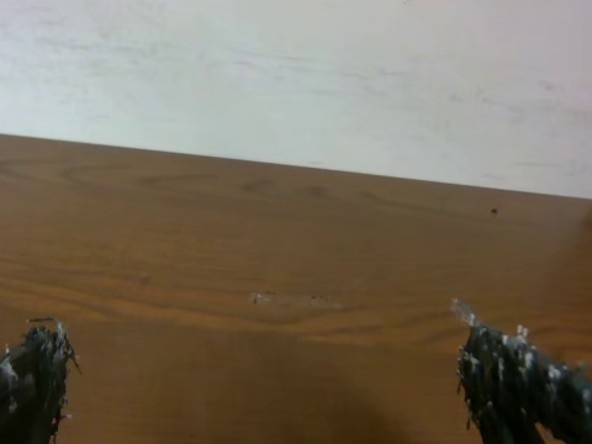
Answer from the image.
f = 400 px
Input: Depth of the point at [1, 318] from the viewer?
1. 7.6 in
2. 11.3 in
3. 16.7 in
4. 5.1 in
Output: 2
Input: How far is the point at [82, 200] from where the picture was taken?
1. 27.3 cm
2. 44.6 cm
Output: 2
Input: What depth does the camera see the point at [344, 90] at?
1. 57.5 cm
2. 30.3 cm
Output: 1
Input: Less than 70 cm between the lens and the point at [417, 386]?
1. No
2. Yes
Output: 2
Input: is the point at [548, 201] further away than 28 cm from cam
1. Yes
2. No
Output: 1
